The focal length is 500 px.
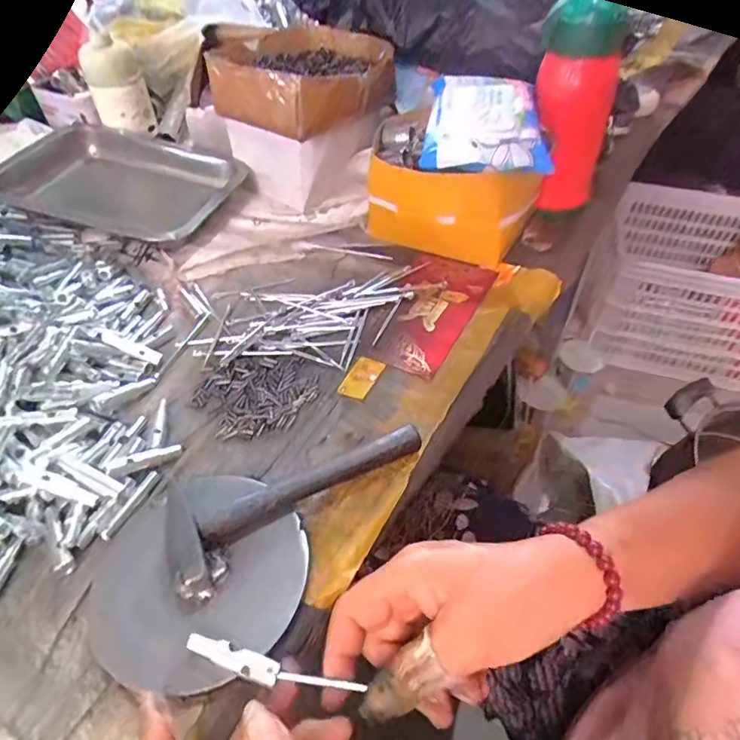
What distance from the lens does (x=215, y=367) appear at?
16.91 inches

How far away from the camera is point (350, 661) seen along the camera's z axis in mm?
261

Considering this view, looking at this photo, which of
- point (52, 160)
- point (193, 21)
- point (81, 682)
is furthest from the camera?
point (193, 21)

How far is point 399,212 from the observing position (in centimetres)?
52.8

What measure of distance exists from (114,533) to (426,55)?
616mm

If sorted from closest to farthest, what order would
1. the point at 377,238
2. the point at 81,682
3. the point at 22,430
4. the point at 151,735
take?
the point at 151,735 → the point at 81,682 → the point at 22,430 → the point at 377,238

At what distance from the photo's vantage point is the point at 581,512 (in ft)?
2.939

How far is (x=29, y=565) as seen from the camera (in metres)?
0.320

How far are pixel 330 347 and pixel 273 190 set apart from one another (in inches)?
11.59

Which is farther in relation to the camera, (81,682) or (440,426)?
(440,426)

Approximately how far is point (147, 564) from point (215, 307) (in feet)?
0.857

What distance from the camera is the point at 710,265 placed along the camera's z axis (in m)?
1.537

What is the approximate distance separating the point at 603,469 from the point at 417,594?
25.49 inches

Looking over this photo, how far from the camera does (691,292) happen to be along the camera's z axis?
114.7 cm

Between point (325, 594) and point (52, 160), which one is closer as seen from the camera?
point (325, 594)

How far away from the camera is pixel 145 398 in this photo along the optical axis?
41.8 cm

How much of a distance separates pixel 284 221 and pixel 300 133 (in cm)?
11.3

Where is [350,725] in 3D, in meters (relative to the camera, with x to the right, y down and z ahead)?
(-0.010, 0.177, 0.250)

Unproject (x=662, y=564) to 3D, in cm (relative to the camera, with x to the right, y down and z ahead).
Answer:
(17.3, 11.5, 29.7)

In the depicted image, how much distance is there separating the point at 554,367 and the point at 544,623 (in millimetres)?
883

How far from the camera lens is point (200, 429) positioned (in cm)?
38.8

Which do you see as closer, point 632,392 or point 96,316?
point 96,316

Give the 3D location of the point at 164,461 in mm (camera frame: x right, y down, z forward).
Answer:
(-148, 66, 361)
